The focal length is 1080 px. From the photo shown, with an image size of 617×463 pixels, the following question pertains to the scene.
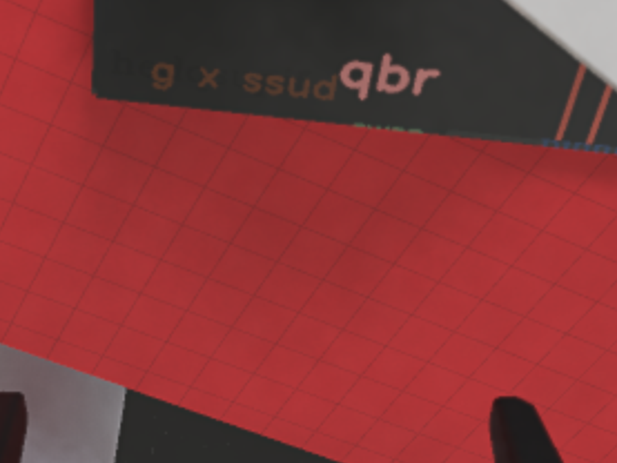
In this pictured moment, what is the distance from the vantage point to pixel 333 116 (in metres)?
0.18

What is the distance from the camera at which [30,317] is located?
224 millimetres

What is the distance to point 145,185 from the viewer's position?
0.662 feet

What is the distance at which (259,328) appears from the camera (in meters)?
0.23

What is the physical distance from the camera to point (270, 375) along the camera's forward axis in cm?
23.6

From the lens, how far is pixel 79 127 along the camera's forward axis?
0.19 metres

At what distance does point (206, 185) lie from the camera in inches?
7.96
